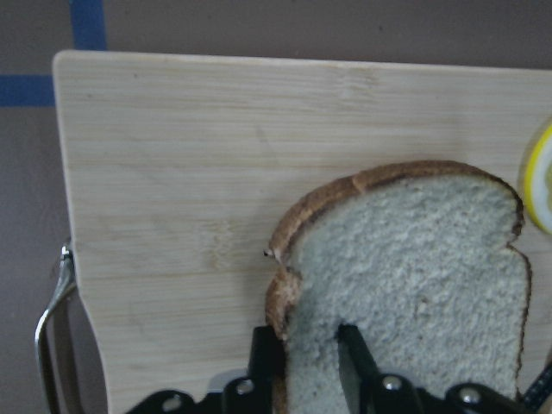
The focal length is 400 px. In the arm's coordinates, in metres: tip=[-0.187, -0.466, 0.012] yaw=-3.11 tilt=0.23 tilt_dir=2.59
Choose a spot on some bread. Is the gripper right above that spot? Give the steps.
Bread: at (414, 276)
Spot straight below the gripper: (307, 351)
Offset right in the picture ~ 0.035 m
Offset up in the picture ~ 0.035 m
Picture right, in the arm's axes = (cos(yaw), sin(yaw)) = (cos(-3.11), sin(-3.11)) = (-1.000, -0.032)
Picture up, in the arm's axes = (-sin(yaw), cos(yaw)) = (0.032, -1.000)
Move = offset right * picture right + offset up * picture up = 0.035 * (-1.000, -0.032) + 0.035 * (0.032, -1.000) = (-0.034, -0.036) m
Goal = tip + move = (-0.187, -0.466) + (-0.034, -0.036) = (-0.221, -0.502) m
Length of the move = sqrt((-0.034)**2 + (-0.036)**2) = 0.050 m
Lined up (within 0.02 m)? 0.050 >= 0.02, so no
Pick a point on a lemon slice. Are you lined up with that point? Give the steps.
Lemon slice: at (538, 180)
Spot straight below the gripper: (307, 351)
Offset right in the picture ~ 0.096 m
Offset up in the picture ~ 0.064 m
Picture right, in the arm's axes = (cos(yaw), sin(yaw)) = (cos(-3.11), sin(-3.11)) = (-1.000, -0.032)
Picture up, in the arm's axes = (-sin(yaw), cos(yaw)) = (0.032, -1.000)
Move = offset right * picture right + offset up * picture up = 0.096 * (-1.000, -0.032) + 0.064 * (0.032, -1.000) = (-0.094, -0.067) m
Goal = tip + move = (-0.187, -0.466) + (-0.094, -0.067) = (-0.281, -0.533) m
Length of the move = sqrt((-0.094)**2 + (-0.067)**2) = 0.115 m
Lined up (within 0.02 m)? 0.115 >= 0.02, so no
